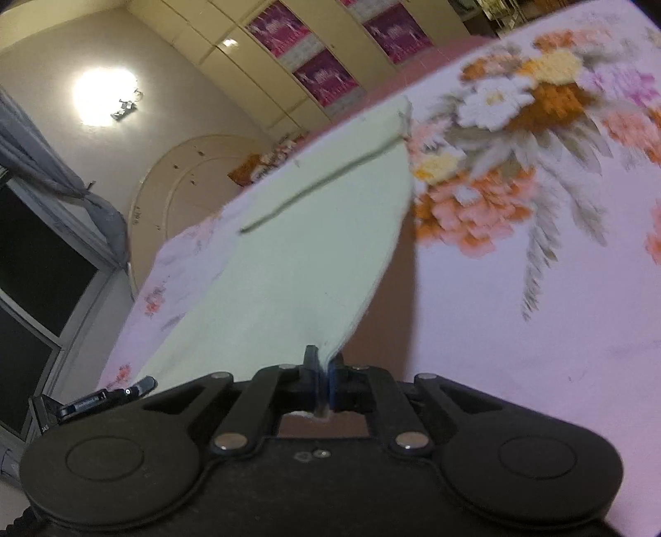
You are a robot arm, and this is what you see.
[request] Estimate how far from the lens the surface at [300, 166] is. I need it in millimeters. Roughly is fine. Answer in JSON.
[reply] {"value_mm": 609}
[request] How far into the scene is the floral sheet at [558, 269], counting from the camera (millimeters)? Roughly is fine. Answer in JSON.
[reply] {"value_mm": 150}
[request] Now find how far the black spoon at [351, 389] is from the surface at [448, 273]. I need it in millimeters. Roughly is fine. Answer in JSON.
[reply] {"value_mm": null}
